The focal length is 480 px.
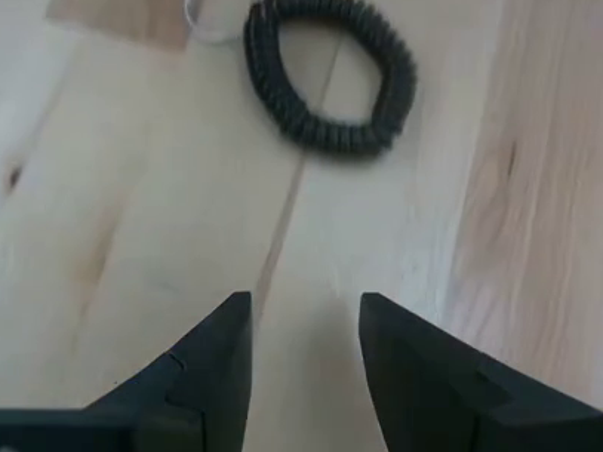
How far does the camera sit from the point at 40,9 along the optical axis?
138 mm

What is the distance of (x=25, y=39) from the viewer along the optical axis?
0.136 metres

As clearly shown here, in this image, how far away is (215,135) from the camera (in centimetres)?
13.1

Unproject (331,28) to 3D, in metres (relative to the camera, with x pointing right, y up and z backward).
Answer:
(0.008, 0.057, -0.141)

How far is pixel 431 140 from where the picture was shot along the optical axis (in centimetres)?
13.4

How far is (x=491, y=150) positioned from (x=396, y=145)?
2.5 cm

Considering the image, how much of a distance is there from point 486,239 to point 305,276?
4.8cm

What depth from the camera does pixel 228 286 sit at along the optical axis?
0.122 metres

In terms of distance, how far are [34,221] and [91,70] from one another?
0.046 m

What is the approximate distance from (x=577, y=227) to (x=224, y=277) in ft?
0.302

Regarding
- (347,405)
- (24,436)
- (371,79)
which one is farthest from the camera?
(371,79)

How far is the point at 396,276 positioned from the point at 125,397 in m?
0.080

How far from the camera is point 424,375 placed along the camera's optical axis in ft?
0.245

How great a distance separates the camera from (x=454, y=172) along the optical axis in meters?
0.132

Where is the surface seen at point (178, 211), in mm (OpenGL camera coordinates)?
(-33, 4, -126)

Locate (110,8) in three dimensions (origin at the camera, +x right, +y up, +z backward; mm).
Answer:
(-57, 65, -139)

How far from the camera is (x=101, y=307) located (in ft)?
0.390

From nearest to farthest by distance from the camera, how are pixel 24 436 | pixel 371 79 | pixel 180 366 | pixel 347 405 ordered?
1. pixel 24 436
2. pixel 180 366
3. pixel 347 405
4. pixel 371 79

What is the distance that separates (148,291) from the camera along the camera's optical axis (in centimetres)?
12.0

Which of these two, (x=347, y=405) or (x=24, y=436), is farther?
(x=347, y=405)

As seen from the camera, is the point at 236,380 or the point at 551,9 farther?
the point at 551,9

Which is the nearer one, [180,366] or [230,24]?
[180,366]

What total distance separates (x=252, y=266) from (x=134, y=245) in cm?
3.2
